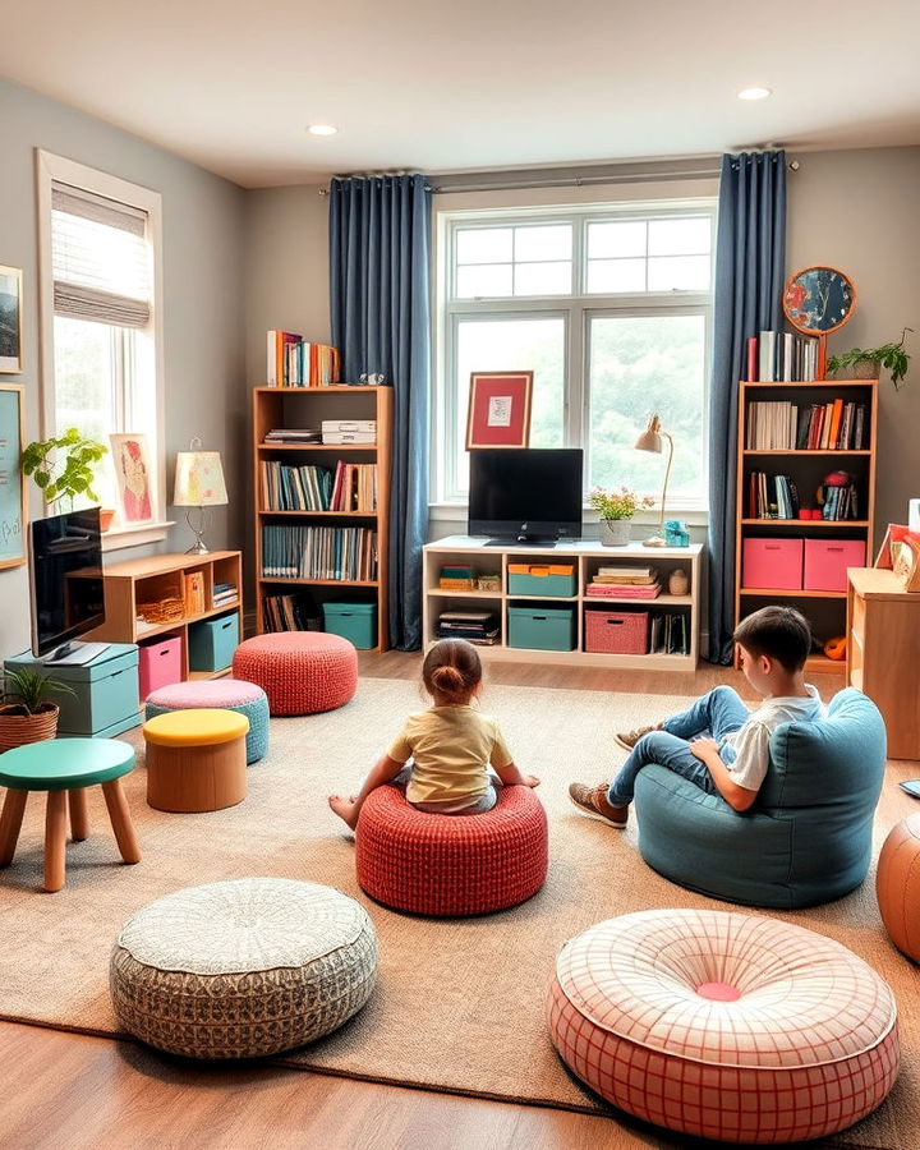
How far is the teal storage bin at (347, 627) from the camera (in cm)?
642.2
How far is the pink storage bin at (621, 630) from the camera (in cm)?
593.8
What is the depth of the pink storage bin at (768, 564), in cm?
583.2
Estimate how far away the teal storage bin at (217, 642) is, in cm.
564.5
